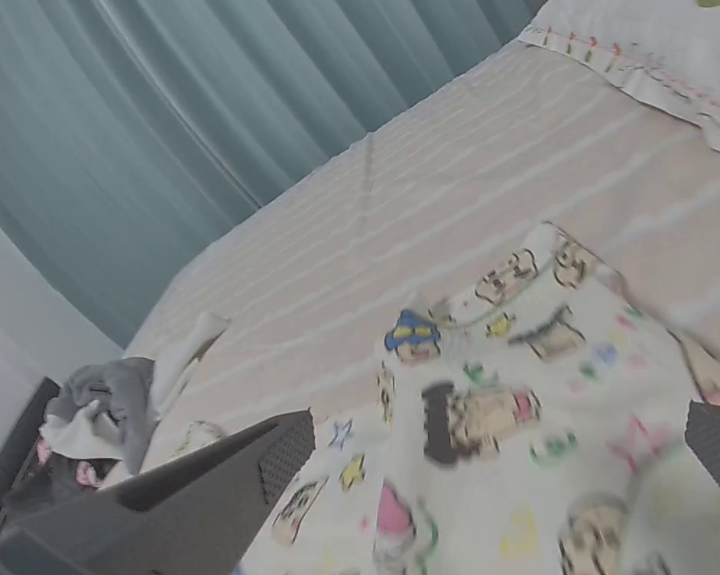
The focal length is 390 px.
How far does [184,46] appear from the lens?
131.9 cm

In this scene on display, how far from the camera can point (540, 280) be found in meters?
0.25

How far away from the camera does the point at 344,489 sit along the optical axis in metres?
0.25

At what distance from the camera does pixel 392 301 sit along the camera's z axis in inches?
14.94

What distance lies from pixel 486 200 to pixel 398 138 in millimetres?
517

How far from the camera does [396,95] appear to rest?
1.29m

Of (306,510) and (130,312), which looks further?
(130,312)

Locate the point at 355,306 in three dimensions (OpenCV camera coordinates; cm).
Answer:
(-0.5, 2.0, 42.2)

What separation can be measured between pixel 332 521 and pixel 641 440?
18.7 centimetres

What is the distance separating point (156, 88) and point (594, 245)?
172.2 cm

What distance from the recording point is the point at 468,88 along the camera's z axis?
77.5cm

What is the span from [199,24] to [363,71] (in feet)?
2.12

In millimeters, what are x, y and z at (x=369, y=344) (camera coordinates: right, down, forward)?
(8, 50, 359)

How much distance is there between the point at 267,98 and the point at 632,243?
4.740 feet

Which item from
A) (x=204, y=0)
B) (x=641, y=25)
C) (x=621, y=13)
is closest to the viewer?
(x=641, y=25)

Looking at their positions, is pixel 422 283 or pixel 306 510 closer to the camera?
pixel 306 510

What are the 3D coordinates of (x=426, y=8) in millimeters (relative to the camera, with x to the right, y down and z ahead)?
(165, -907, 1092)

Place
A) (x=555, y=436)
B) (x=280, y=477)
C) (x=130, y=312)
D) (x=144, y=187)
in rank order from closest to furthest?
(x=280, y=477) < (x=555, y=436) < (x=144, y=187) < (x=130, y=312)

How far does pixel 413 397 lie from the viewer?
21.2 cm

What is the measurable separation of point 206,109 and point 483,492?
163.2 cm

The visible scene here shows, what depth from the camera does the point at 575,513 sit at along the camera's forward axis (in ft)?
0.45

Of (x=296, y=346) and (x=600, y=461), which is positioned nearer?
(x=600, y=461)

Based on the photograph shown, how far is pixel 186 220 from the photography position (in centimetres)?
179.1
